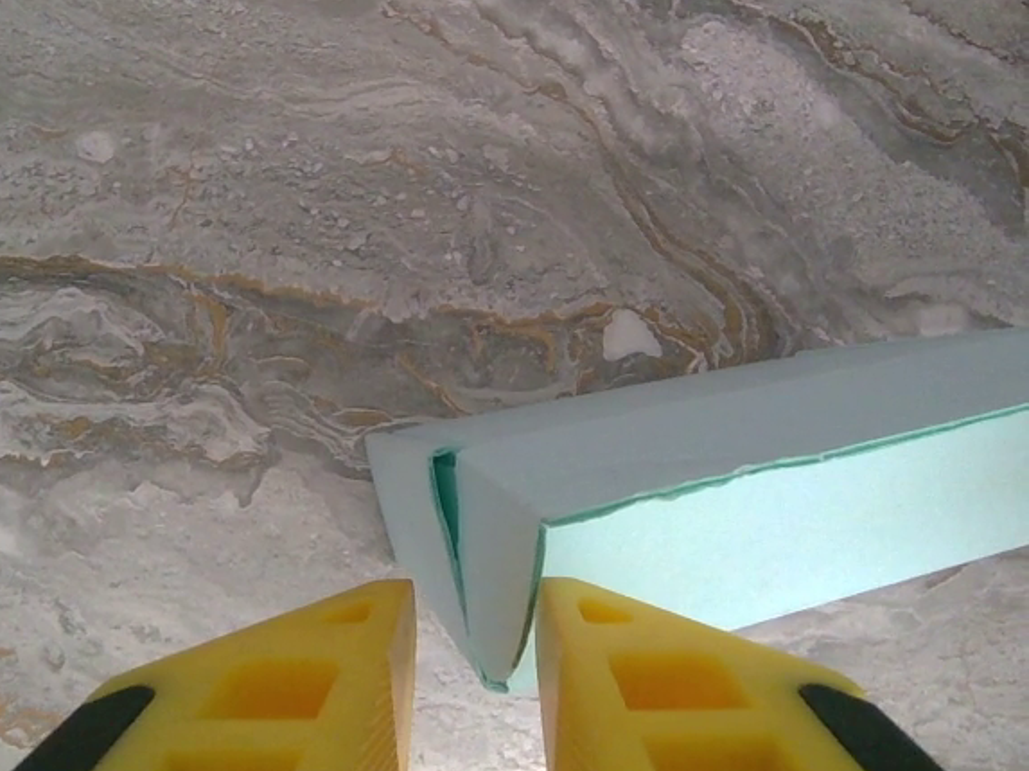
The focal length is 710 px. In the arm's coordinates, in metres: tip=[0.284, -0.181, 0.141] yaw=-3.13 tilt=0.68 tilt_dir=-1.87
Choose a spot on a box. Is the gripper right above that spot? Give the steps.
Box: pixel (742, 462)
Where the gripper would land: (374, 549)
Error right in the image ≈ 0.044 m
Error up in the image ≈ 0.020 m
Image right, in the arm's axes = (cos(yaw), sin(yaw)) = (cos(-3.13), sin(-3.13)) = (-1.000, -0.012)
Image up, in the arm's axes = (-sin(yaw), cos(yaw)) = (0.012, -1.000)
Move = error right × image right + error up × image up = 0.044 × (-1.000, -0.012) + 0.020 × (0.012, -1.000) = (-0.044, -0.021) m
Target = tip + move = (0.284, -0.181) + (-0.044, -0.021) = (0.240, -0.202) m
Distance to move = √((-0.044)² + (-0.021)²) = 0.049 m
Lined up (within 0.02 m)? 0.049 ≥ 0.02, so no
